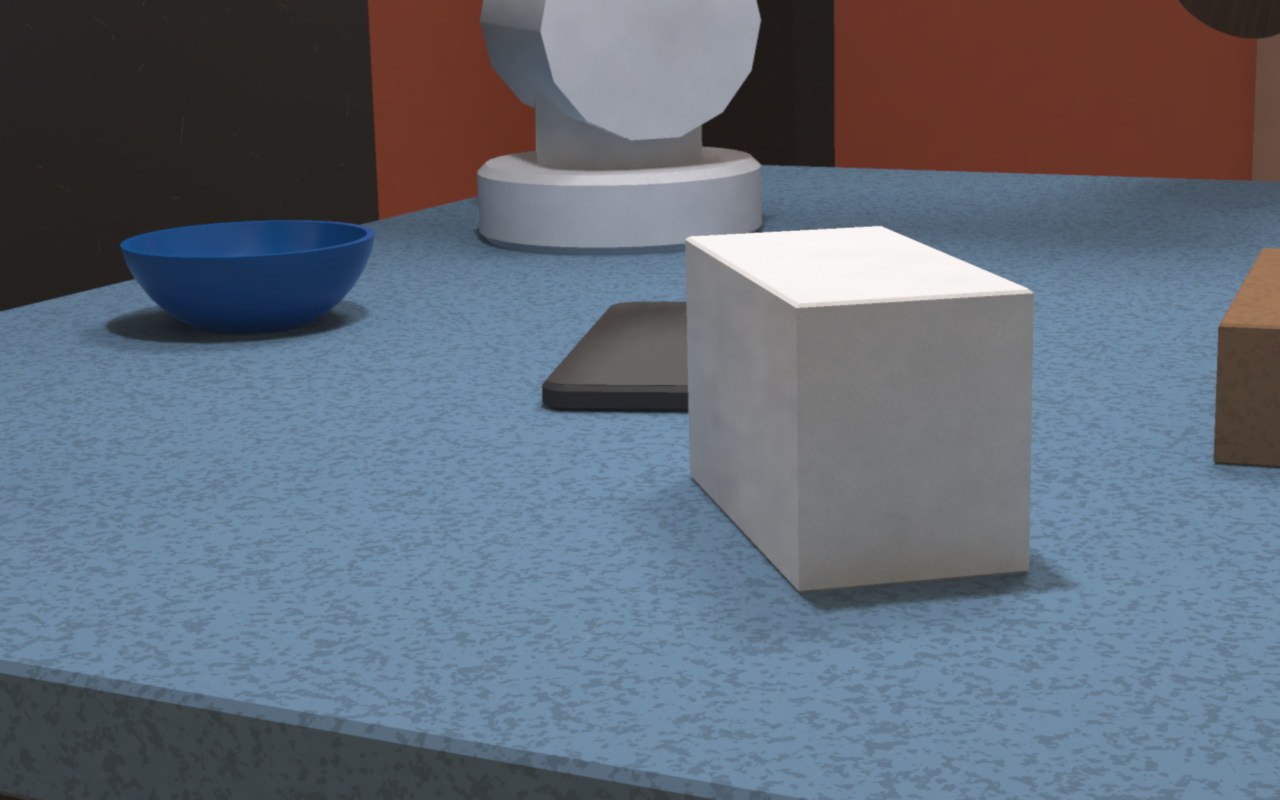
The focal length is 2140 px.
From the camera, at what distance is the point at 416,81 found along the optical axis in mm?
3319

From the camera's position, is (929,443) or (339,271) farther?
(339,271)

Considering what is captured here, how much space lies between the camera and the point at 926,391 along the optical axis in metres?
0.459

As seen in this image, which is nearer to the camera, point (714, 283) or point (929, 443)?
point (929, 443)

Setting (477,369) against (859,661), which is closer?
(859,661)

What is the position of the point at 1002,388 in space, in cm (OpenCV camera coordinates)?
(7.8, -0.2, 46.2)

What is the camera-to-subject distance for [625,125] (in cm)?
92.9

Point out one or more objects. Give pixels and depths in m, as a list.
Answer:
- box [861, 405]: 0.456 m

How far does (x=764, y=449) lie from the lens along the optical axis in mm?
483

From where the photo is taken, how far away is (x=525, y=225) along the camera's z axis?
3.094 ft

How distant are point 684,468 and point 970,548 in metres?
0.119

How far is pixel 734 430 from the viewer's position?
51.0 centimetres

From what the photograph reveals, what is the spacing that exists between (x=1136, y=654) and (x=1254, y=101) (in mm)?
4164

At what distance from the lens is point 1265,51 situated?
4.326 meters

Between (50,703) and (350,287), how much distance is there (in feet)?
1.213

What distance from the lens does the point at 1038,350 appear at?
711 millimetres

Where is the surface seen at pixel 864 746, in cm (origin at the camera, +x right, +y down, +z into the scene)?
(4.0, 6.1, 37.8)

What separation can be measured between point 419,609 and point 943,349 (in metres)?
0.125
